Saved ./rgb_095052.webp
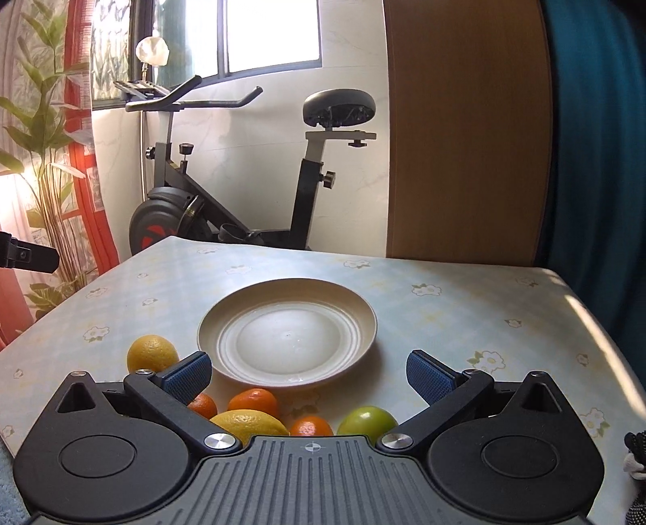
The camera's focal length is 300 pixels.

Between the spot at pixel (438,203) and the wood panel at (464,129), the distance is 143 mm.
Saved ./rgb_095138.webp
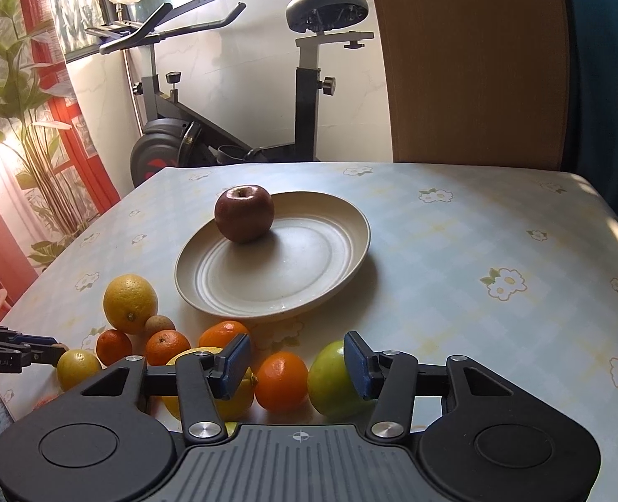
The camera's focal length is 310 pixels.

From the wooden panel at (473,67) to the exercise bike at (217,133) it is 813 mm.
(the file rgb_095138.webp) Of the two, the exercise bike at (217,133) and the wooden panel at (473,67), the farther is the exercise bike.
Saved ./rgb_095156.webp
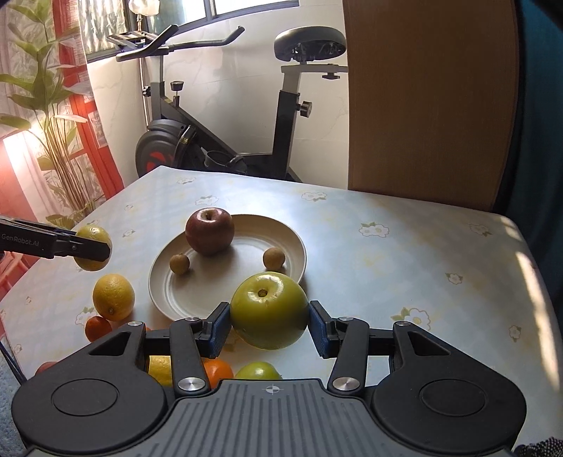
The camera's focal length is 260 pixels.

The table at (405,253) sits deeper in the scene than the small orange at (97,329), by 80 mm.
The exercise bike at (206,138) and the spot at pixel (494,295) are 1023 mm apart.
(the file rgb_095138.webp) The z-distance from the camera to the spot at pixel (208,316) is 272 mm.
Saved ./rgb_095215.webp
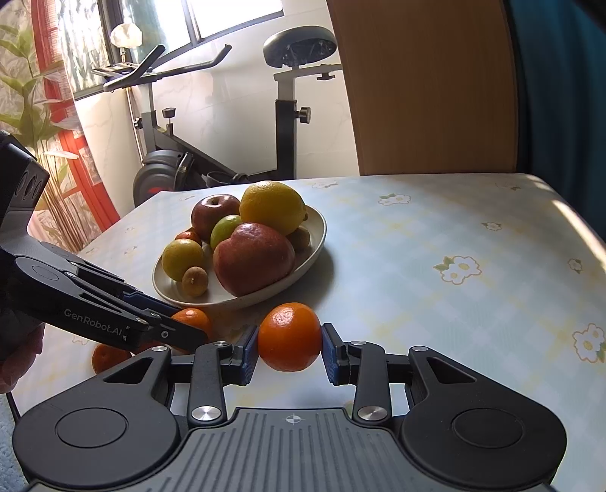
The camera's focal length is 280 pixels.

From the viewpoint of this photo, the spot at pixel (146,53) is 1098 mm away.
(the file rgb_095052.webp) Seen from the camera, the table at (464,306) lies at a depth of 358 mm.
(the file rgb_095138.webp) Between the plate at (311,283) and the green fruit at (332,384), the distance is 129 mm.
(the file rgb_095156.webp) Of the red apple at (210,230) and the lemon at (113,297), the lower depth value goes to the lemon.
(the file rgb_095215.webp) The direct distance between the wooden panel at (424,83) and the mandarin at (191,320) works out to 482 mm.
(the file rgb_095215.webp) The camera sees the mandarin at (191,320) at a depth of 208 mm.
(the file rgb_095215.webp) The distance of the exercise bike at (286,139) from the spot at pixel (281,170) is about 109 mm.
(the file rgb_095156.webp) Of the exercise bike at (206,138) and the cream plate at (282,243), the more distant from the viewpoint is the exercise bike.
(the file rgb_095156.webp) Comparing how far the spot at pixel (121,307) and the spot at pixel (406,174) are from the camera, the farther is the spot at pixel (406,174).
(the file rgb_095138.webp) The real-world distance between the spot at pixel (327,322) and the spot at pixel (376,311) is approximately 41 mm.
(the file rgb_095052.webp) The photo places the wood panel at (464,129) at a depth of 410 mm.
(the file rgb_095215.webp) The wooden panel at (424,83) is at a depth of 362 mm.
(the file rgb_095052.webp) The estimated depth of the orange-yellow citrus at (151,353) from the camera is 244 mm.
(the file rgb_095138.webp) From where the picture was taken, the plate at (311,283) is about 279 mm away.
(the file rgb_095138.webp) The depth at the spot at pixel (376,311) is 245 mm.
